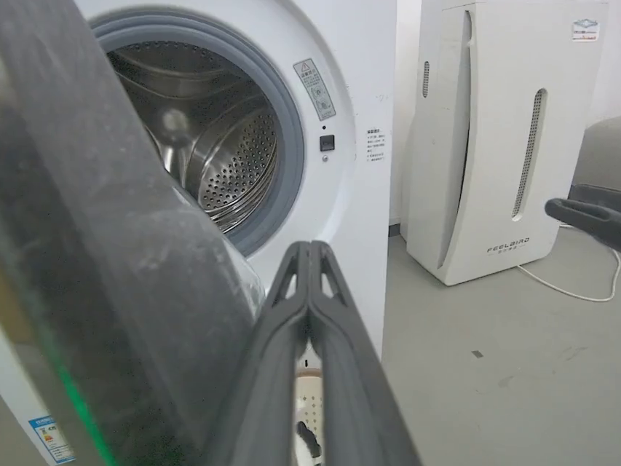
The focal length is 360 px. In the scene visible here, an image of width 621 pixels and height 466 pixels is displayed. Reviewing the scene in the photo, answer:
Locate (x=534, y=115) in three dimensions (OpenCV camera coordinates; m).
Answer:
(0.503, -0.265, 0.780)

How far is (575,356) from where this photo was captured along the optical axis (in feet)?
2.37

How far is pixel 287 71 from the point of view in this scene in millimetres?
448

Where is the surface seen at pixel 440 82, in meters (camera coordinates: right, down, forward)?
(0.289, -0.335, 0.780)

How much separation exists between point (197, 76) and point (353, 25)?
0.40m

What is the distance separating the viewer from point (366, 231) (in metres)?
0.57

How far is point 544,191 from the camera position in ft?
2.90

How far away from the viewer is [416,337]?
2.654 ft

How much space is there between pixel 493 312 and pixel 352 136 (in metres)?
0.63

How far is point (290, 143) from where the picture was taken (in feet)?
1.59

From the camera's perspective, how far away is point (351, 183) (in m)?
0.53

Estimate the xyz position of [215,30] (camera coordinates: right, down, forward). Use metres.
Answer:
(-0.109, -0.232, 0.404)

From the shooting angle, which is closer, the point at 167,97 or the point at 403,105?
the point at 167,97

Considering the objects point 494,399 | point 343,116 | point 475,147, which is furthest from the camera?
point 475,147

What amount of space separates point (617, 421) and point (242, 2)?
34.58 inches

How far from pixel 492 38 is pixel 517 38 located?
0.203ft

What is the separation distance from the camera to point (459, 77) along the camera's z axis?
2.375 ft

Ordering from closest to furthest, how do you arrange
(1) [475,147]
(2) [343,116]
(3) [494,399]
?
(2) [343,116] → (3) [494,399] → (1) [475,147]

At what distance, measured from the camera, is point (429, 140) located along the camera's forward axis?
2.861 feet

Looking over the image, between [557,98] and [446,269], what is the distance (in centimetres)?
47.3

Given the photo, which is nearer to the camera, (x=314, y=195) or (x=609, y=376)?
(x=314, y=195)

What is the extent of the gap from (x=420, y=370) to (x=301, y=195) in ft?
1.51

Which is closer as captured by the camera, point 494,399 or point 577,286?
point 494,399
